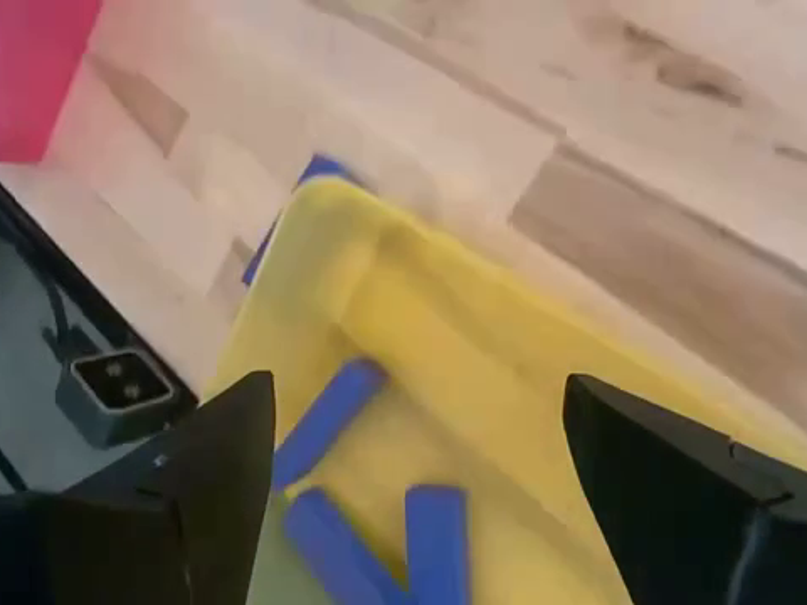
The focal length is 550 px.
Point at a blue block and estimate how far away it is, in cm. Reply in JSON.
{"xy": [357, 380], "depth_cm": 25.1}
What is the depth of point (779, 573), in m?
0.058
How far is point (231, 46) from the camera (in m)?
0.296
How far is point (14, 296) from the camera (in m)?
1.785
